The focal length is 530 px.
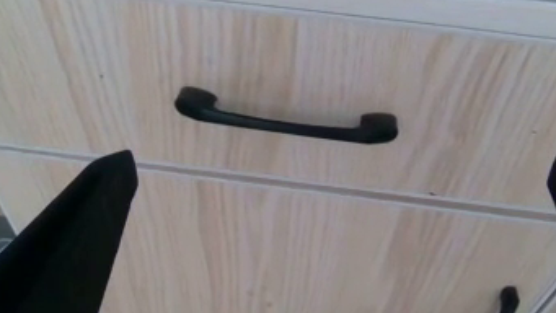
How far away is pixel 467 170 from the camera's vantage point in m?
0.31

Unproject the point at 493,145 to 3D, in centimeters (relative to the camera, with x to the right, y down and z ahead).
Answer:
(12.2, -0.6, 29.8)

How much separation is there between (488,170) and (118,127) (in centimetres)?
22.1

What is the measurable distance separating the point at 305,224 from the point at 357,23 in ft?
0.53

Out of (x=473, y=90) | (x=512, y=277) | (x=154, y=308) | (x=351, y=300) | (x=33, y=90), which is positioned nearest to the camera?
(x=473, y=90)

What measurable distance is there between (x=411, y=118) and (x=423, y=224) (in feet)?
0.31

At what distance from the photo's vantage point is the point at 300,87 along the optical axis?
0.29m

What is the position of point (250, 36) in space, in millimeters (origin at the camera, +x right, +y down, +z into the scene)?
(-12, -58, 272)

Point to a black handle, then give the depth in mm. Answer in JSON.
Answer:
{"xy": [282, 126], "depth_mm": 288}

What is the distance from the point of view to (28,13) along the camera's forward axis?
0.28m

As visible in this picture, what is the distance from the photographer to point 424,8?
0.25 meters

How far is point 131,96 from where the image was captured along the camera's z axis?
31.3 cm

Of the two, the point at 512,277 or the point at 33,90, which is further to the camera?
the point at 512,277

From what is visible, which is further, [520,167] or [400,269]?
[400,269]

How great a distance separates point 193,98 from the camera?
29.4 centimetres

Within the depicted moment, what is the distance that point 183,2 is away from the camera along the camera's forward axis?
0.864 ft

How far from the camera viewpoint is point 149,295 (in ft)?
1.59

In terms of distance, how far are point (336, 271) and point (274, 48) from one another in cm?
20.3
